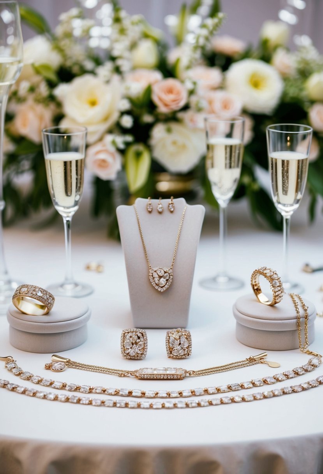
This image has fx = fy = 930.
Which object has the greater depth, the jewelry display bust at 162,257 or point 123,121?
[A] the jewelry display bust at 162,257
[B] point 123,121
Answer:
B
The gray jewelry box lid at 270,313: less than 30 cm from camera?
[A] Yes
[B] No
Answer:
B
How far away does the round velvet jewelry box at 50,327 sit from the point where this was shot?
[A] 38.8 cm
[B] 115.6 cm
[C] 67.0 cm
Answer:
C
